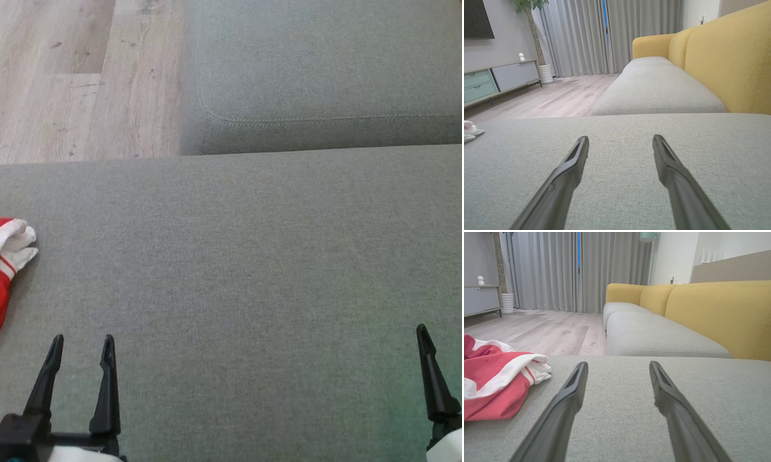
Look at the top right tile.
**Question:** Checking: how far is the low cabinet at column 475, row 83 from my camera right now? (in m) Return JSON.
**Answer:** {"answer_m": 1.85}

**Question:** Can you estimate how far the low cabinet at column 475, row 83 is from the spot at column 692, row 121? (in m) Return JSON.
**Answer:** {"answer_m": 2.40}

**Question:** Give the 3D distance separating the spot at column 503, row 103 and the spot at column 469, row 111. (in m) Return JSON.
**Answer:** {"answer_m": 0.40}

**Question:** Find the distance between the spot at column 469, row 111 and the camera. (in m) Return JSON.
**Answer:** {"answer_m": 2.03}

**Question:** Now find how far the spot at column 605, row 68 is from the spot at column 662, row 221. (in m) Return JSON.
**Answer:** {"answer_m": 3.79}

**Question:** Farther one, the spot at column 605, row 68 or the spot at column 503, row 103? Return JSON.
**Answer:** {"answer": "spot at column 605, row 68"}

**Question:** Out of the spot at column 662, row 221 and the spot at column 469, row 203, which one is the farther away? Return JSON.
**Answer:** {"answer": "spot at column 469, row 203"}

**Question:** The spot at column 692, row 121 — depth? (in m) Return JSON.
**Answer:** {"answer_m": 0.38}

